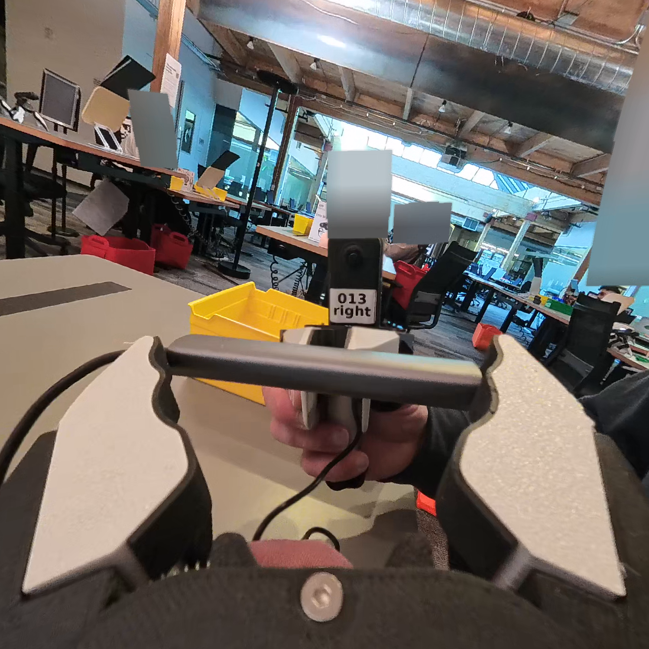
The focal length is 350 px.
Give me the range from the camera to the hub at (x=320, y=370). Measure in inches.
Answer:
Looks like 4.6 inches.
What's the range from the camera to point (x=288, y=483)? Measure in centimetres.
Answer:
Somewhere near 33.4 centimetres.
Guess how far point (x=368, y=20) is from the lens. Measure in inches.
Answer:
Looks like 148.0 inches.
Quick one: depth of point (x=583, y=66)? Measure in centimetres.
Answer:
I'd estimate 312.7 centimetres.
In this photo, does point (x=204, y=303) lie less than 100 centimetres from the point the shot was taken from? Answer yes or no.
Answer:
Yes.
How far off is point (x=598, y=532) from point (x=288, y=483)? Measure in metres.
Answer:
That's roughly 0.315 metres.
